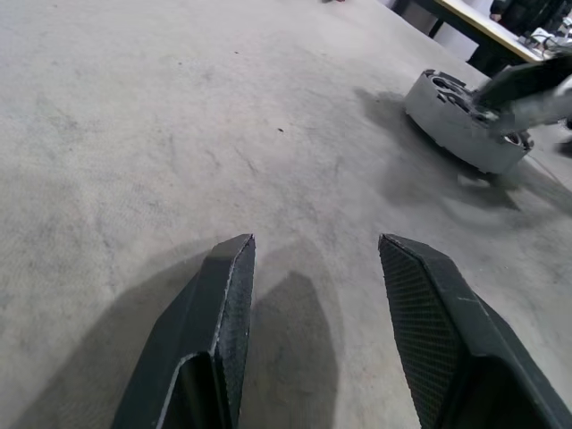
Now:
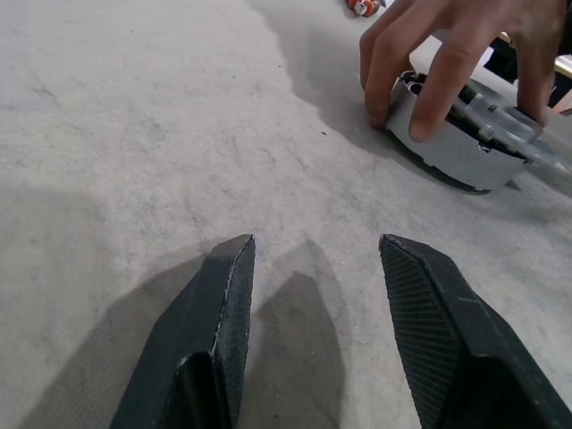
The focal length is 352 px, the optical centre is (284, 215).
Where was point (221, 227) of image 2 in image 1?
[145, 252]
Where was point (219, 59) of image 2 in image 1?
[164, 43]
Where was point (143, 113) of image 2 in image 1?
[58, 108]
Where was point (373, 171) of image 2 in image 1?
[335, 173]
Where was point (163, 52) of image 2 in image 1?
[94, 32]
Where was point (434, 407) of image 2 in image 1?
on the gripper
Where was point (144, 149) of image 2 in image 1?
[53, 153]
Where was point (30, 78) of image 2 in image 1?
out of view
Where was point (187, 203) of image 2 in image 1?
[103, 222]
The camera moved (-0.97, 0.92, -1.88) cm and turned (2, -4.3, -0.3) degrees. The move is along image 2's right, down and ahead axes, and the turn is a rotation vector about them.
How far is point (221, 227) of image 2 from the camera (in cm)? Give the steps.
In image 1: (145, 252)
Lens distortion: small
Corrected for the turn = (145, 252) rotated by (-2, 4.3, 0.3) degrees = (174, 263)
Parallax in x = 174 − 221 = -47 px
Pixels from centre = 174 − 284 = -110 px
Depth = (focal length × move right − pixels from centre × move ahead) ÷ parallax = (352 × (-0.97) − (-110) × (-1.88)) ÷ (-47) = (-341.44 − 206.8) ÷ (-47) = -548.24 ÷ (-47) = 11.7 cm
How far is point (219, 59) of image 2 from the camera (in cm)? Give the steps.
In image 1: (164, 43)
Lens distortion: small
Corrected for the turn = (164, 43) rotated by (-2, 4.3, 0.3) degrees = (195, 61)
Parallax in x = 195 − 219 = -24 px
Pixels from centre = 195 − 284 = -89 px
Depth = (focal length × move right − pixels from centre × move ahead) ÷ parallax = (352 × (-0.97) − (-89) × (-1.88)) ÷ (-24) = (-341.44 − 167.32) ÷ (-24) = -508.76 ÷ (-24) = 21.2 cm
